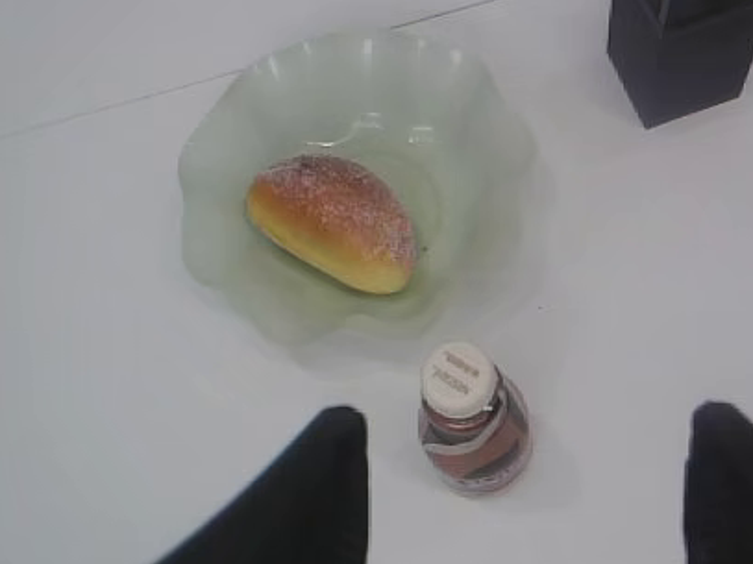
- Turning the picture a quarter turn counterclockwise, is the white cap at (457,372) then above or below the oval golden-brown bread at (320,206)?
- Above.
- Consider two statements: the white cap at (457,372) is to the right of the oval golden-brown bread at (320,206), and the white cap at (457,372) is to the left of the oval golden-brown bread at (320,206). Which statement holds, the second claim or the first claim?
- The first claim.
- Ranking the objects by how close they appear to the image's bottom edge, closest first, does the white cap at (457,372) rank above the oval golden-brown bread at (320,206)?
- Yes.
